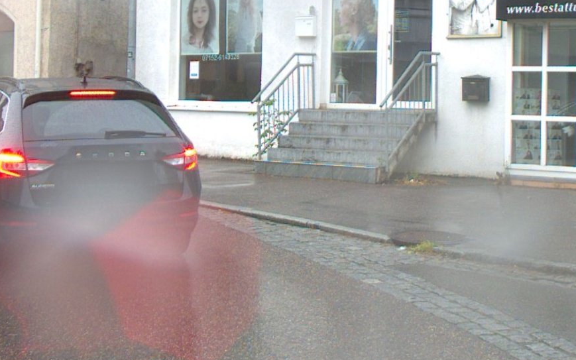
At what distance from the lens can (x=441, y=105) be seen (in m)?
16.2

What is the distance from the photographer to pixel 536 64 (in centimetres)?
1533

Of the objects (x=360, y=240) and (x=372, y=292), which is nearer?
(x=372, y=292)

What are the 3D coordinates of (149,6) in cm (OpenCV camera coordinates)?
(-257, -306, 1970)

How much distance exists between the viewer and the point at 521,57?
51.1 feet

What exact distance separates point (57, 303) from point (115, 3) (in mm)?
16112

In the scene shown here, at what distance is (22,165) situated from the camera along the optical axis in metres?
8.09

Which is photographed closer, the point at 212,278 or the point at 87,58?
the point at 212,278

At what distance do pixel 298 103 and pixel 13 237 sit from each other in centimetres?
1026

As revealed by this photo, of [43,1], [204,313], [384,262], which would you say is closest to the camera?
[204,313]

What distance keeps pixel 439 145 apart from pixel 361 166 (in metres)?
1.72

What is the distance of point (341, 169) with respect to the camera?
15.4 metres

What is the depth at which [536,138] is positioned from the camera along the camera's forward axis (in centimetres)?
1540

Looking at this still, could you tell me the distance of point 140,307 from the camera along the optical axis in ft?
25.5

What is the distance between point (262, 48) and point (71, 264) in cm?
1020

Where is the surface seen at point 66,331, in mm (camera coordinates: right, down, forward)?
(-1626, 1053, 8015)

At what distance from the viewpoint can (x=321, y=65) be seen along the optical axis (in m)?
17.6

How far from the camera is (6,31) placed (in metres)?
22.8

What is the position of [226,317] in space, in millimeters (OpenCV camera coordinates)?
(-470, 990, 8253)

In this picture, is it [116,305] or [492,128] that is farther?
[492,128]

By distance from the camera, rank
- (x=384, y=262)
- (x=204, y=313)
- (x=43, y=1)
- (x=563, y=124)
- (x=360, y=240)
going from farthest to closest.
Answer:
1. (x=43, y=1)
2. (x=563, y=124)
3. (x=360, y=240)
4. (x=384, y=262)
5. (x=204, y=313)

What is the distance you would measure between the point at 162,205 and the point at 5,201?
1.18 metres

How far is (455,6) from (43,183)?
9503 millimetres
